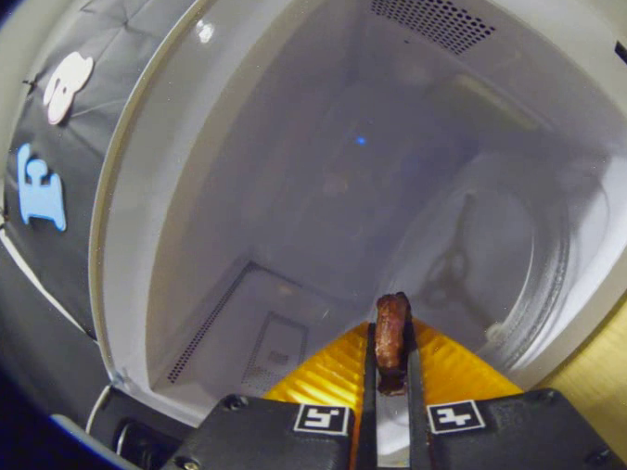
**Question:** closer to camera: the spot at pixel (x=595, y=292) or the spot at pixel (x=318, y=239)?
**Answer:** the spot at pixel (x=595, y=292)

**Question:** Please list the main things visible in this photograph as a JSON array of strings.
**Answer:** ["microwave interior", "round turntable plate", "gripper", "brown item held in the gripper", "blue letter F", "white figure-eight-shaped piece", "black-and-white markers"]

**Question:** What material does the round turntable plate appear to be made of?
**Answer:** The round turntable plate appears to be made of clear glass.

**Question:** For this image, determine the depth of the food near (x=390, y=334). I need it in centimetres.
**Answer:** approx. 11.1cm

**Question:** Find the depth of the spot at pixel (x=569, y=297). I need it in centimetres.
**Answer:** approx. 9.9cm

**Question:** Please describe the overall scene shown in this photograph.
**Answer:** A gripper with two jaws holds a small, brown, elongated item in front of the open cavity of a microwave oven. The pale interior contains a round turntable plate and has perforated vents. A blue letter and a white piece are attached to a dark surface at the left.

